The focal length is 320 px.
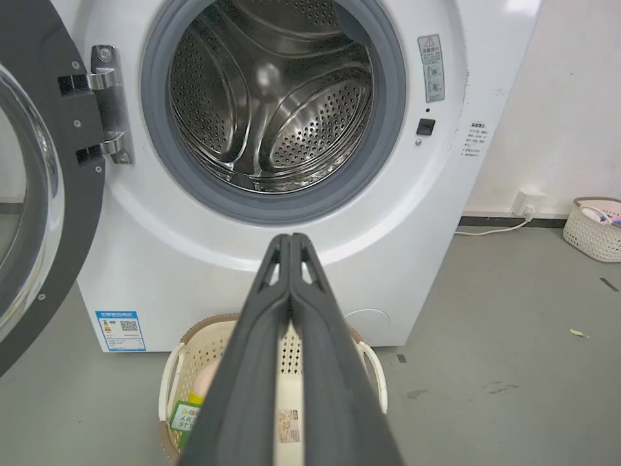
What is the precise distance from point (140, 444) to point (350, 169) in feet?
1.795

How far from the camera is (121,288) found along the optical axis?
1.625ft

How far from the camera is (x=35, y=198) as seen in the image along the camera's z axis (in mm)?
265

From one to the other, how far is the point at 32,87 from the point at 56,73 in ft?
0.099

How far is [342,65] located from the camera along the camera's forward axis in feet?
2.184

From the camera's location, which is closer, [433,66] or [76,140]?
[76,140]

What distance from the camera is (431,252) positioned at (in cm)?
54.0

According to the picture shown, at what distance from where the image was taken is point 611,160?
1133 mm

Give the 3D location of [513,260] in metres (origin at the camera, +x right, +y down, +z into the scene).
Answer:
(0.671, 0.092, 1.058)

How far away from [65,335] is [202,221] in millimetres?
448

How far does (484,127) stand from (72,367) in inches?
32.02

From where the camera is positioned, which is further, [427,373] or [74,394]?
[427,373]

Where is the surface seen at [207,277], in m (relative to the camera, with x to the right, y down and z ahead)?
(-0.169, 0.074, 0.506)

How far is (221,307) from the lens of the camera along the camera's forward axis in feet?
1.786

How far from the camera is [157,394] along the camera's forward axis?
0.556 m

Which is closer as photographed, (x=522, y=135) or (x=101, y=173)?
(x=101, y=173)

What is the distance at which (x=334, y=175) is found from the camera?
49.8 cm

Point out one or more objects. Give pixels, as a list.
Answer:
- door (69, 213)
